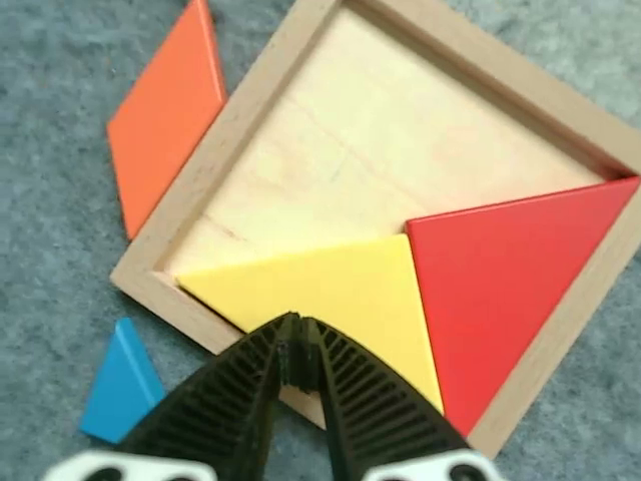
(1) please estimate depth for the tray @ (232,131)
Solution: The distance from the camera to the tray @ (232,131) is 12.9cm.
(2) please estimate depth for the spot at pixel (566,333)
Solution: The distance from the camera to the spot at pixel (566,333) is 12.7cm.
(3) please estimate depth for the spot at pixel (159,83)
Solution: The distance from the camera to the spot at pixel (159,83) is 13.0cm.
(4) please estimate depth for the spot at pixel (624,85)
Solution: The distance from the camera to the spot at pixel (624,85) is 13.7cm.
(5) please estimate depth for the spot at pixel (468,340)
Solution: The distance from the camera to the spot at pixel (468,340) is 12.6cm.
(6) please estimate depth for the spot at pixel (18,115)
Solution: The distance from the camera to the spot at pixel (18,115) is 13.9cm.
